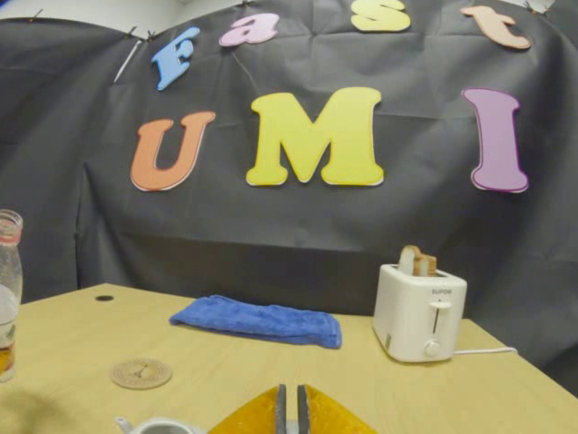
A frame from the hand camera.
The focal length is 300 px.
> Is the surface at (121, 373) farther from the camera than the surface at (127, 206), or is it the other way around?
the surface at (127, 206)
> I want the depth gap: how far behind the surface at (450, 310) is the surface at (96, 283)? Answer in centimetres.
52.1 cm
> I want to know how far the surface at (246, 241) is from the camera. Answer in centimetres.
74.7 cm
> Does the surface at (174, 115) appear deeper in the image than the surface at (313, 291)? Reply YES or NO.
YES
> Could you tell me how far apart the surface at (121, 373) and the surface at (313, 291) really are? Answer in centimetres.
49.9 cm
